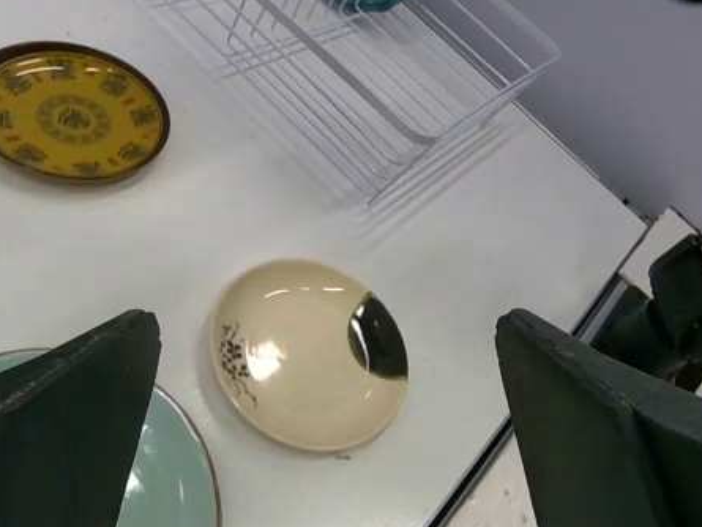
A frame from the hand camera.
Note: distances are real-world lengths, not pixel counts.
distance pixel (29, 109) to pixel (182, 73):
14.7 centimeters.
pixel (29, 109) z distance from camera:
47.5 centimeters.
distance from camera to pixel (316, 3):
73.7 centimeters.
pixel (409, 265) depth estimate:
55.5 centimeters.
